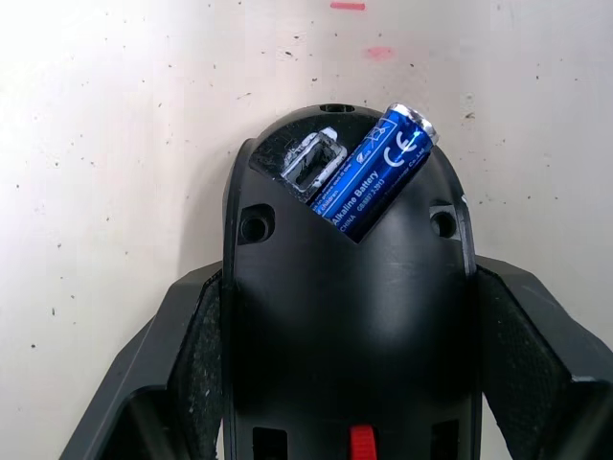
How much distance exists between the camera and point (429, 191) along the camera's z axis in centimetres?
8.7

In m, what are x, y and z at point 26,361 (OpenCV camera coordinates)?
(-0.077, 0.036, 0.101)

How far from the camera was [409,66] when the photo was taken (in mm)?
120

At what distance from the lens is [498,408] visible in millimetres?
76

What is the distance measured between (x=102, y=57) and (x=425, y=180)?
10.8 centimetres

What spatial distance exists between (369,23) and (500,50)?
44 millimetres

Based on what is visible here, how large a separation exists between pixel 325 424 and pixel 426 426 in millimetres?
21

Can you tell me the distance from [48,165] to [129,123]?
2.7cm

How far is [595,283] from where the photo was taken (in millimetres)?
108

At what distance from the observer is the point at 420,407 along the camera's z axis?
78 mm

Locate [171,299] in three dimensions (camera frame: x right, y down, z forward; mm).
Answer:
(-26, 14, 73)

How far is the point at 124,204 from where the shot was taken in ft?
0.359

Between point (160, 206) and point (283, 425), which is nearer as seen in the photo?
point (283, 425)

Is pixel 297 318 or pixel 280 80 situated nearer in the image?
pixel 297 318

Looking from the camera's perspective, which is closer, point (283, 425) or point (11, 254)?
point (283, 425)

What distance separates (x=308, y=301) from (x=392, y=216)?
0.026m

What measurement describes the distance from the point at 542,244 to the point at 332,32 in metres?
0.093

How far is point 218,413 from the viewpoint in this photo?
78 millimetres

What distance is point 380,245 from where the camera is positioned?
0.271 feet

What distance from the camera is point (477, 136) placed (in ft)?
0.380

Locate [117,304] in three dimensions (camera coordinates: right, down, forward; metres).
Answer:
(-0.053, 0.021, 0.104)
